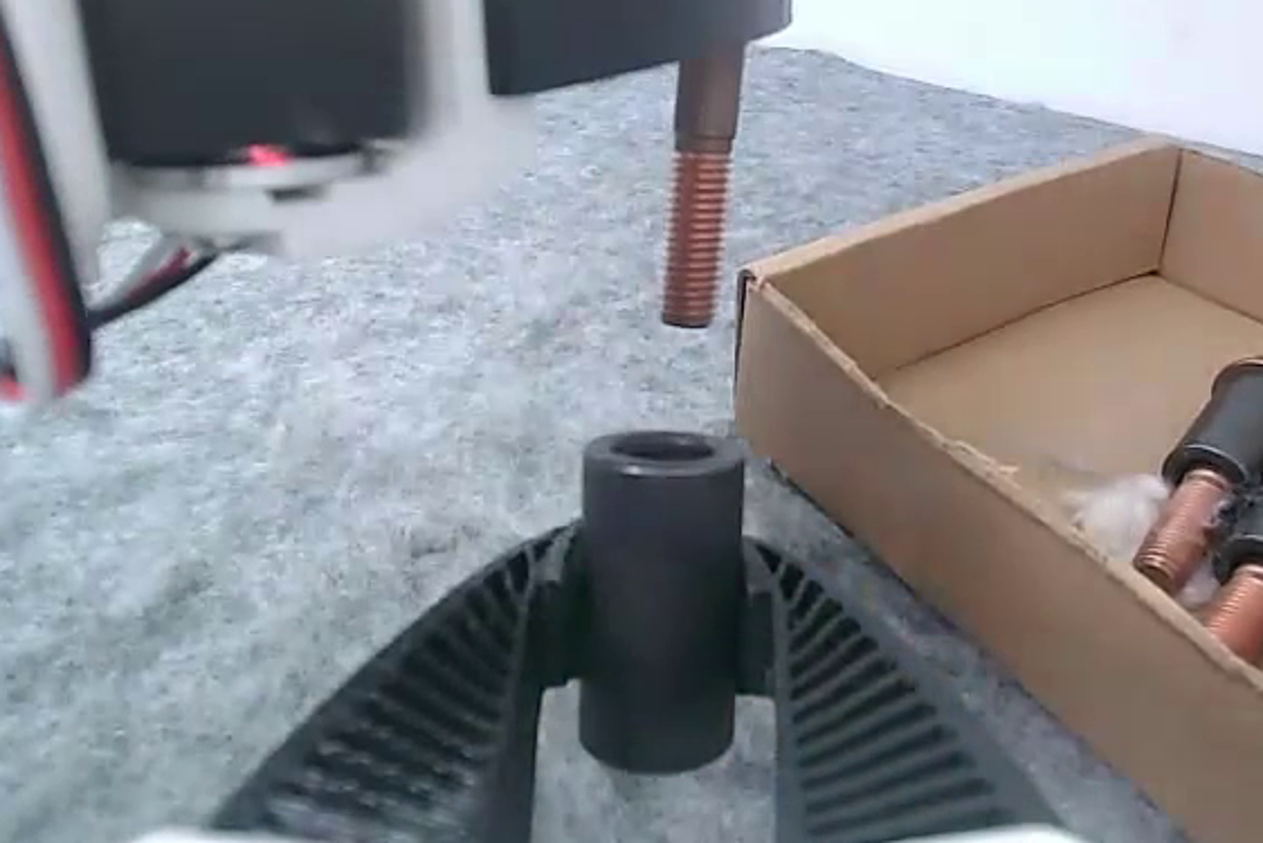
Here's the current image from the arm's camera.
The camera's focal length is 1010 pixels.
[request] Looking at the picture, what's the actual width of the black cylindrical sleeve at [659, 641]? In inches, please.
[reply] 0.7 in
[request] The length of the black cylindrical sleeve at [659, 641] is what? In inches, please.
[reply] 1.6 in
